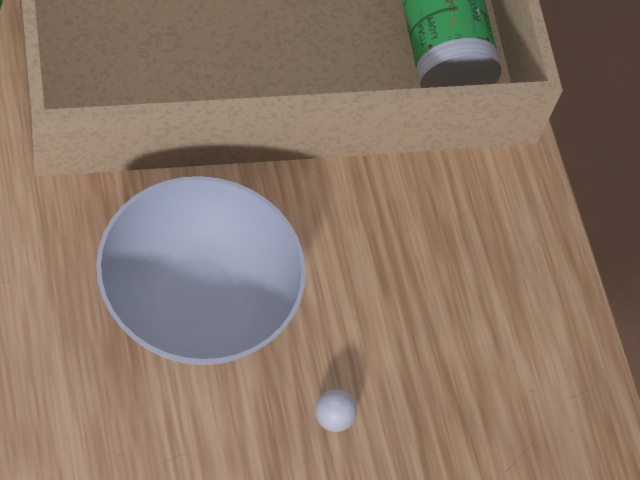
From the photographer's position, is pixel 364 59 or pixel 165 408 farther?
pixel 364 59

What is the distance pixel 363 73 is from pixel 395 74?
0.025 meters

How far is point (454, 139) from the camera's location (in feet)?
3.912

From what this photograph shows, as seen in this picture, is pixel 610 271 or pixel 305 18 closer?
pixel 305 18

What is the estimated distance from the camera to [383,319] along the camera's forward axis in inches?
44.52

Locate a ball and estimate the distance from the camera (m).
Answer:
[336, 410], 1.063 m

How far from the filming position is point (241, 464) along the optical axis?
1.066 m

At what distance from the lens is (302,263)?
108.9 cm

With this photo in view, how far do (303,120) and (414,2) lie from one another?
14.5cm

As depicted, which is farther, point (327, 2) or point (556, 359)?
point (327, 2)

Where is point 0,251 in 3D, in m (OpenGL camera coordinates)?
(-0.224, -0.008, -1.114)

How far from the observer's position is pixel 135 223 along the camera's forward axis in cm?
110.5

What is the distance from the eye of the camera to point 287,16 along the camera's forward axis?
1239 mm

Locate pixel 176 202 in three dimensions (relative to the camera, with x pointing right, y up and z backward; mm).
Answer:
(-101, 26, -1117)

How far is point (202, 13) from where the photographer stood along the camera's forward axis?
1.229m

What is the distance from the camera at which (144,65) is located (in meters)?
1.200

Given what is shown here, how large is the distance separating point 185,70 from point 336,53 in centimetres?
11.9

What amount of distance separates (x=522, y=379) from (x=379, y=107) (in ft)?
0.716
